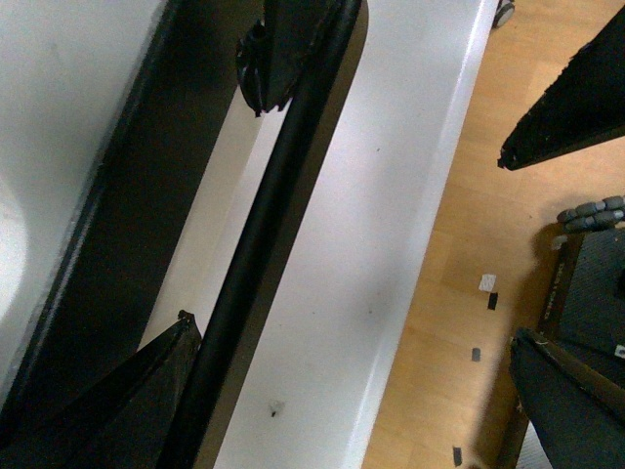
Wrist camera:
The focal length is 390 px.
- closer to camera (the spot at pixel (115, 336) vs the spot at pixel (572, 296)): spot at pixel (115, 336)
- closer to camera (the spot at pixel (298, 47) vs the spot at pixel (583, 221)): spot at pixel (298, 47)
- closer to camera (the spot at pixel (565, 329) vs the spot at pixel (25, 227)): spot at pixel (25, 227)
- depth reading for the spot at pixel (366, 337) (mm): 228
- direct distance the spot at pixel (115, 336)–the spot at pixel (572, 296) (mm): 862
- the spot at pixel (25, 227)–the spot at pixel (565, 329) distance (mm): 880
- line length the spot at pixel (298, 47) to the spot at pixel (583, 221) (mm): 934
